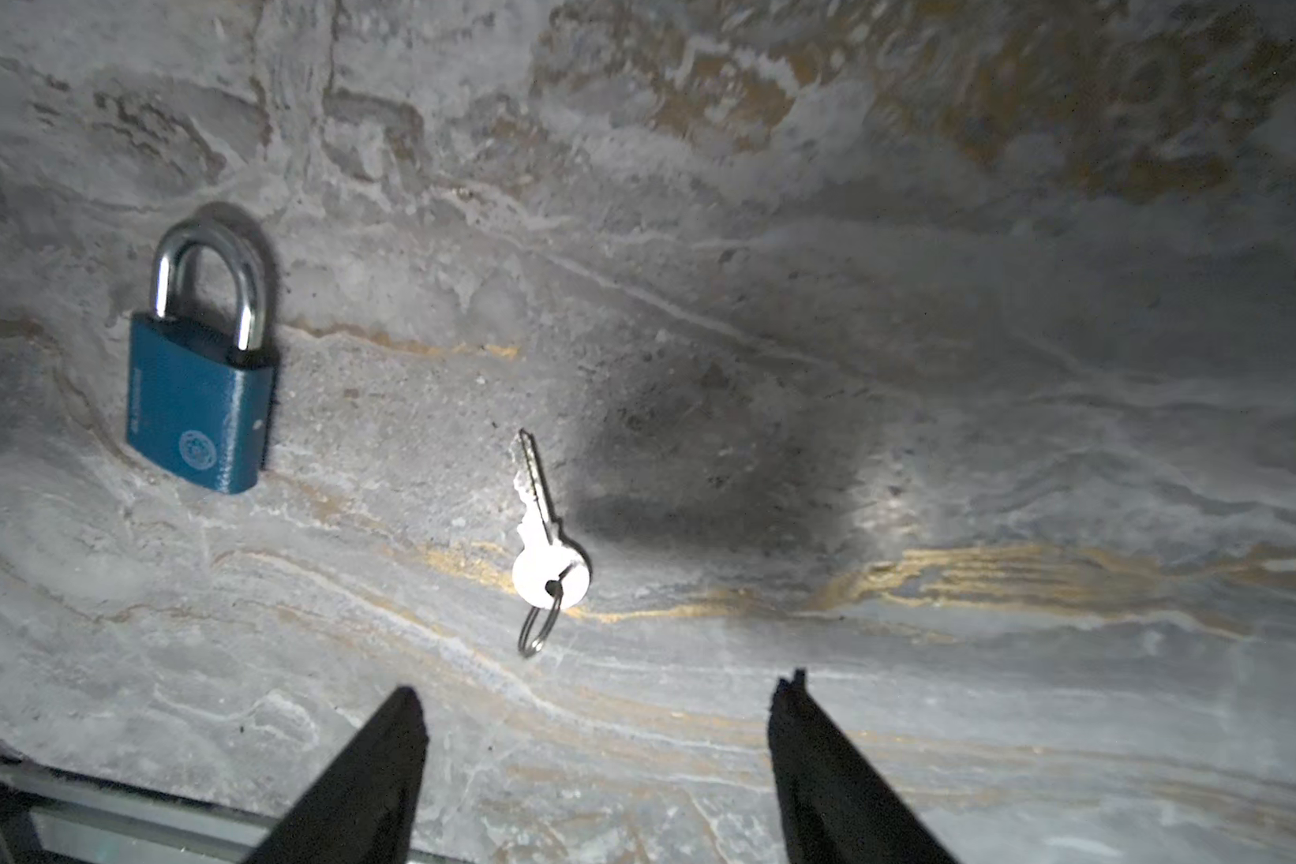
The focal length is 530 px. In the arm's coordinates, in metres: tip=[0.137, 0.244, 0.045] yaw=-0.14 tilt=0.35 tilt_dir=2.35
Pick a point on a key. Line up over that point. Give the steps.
Key: pixel (548, 559)
Where the gripper would land: (636, 593)
Offset right in the image ≈ -0.023 m
Offset up in the image ≈ 0.005 m
Image right, in the arm's axes = (cos(yaw), sin(yaw)) = (cos(-0.14), sin(-0.14)) = (0.990, -0.140)
Image up, in the arm's axes = (-sin(yaw), cos(yaw)) = (0.140, 0.990)
Move = offset right × image right + offset up × image up = -0.023 × (0.990, -0.140) + 0.005 × (0.140, 0.990) = (-0.022, 0.008) m
Goal = tip + move = (0.137, 0.244) + (-0.022, 0.008) = (0.115, 0.252) m
Length of the move = √((-0.022)² + 0.008²) = 0.023 m
Already lined up (within 0.02 m)? 0.023 ≥ 0.02, so no
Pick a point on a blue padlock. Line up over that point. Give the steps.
Blue padlock: pixel (200, 375)
Where the gripper would land: (636, 593)
Offset right in the image ≈ -0.106 m
Offset up in the image ≈ 0.049 m
Image right, in the arm's axes = (cos(yaw), sin(yaw)) = (cos(-0.14), sin(-0.14)) = (0.990, -0.140)
Image up, in the arm's axes = (-sin(yaw), cos(yaw)) = (0.140, 0.990)
Move = offset right × image right + offset up × image up = -0.106 × (0.990, -0.140) + 0.049 × (0.140, 0.990) = (-0.098, 0.063) m
Goal = tip + move = (0.137, 0.244) + (-0.098, 0.063) = (0.039, 0.307) m
Length of the move = √((-0.098)² + 0.063²) = 0.117 m
Already lined up (within 0.02 m)? 0.117 ≥ 0.02, so no
